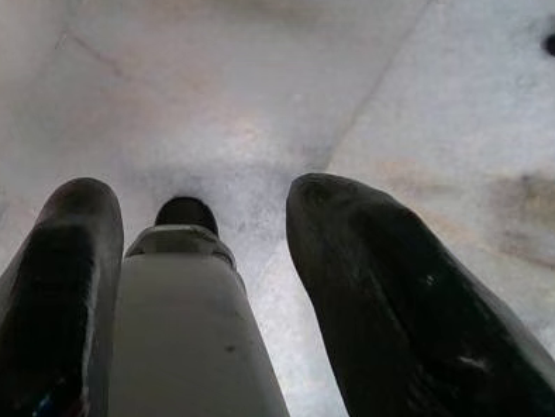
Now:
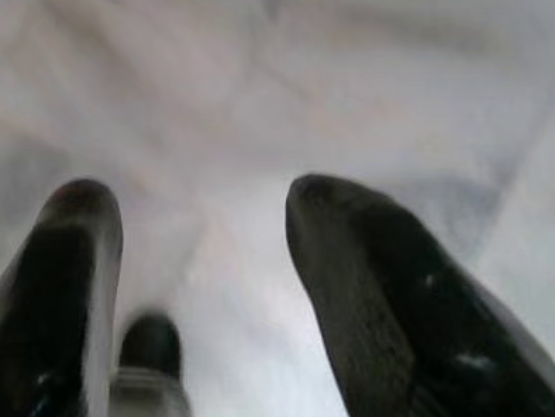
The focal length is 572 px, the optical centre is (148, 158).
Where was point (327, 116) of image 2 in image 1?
[138, 90]
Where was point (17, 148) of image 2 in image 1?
out of view
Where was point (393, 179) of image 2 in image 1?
[200, 157]
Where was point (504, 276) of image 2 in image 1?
hidden
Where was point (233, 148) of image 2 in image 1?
[39, 123]
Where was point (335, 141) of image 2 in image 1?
[144, 117]
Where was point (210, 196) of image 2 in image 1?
[14, 172]
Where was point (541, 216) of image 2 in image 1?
hidden
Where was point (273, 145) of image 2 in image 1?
[81, 120]
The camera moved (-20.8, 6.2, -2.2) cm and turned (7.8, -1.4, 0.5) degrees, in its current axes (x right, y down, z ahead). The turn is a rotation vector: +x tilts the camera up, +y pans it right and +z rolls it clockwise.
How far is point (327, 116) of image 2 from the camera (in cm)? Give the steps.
In image 1: (138, 90)
Lens distortion: small
Without the rotation = (138, 90) rotated by (-7.8, 1.4, -0.5) degrees = (152, 168)
Parallax in x = 152 - 327 = -175 px
Pixels from centre = 152 - 148 = 4 px
Depth = (focal length * move right - pixels from centre * move ahead) / parallax = (572 * (-20.8) - 4 * (-2.2)) / (-175) = (-11897.6 - (-8.8)) / (-175) = -11888.8 / (-175) = 67.9 cm
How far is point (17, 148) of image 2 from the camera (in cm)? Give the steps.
In image 1: out of view, so can't triangulate
Depth: about 69.7 cm
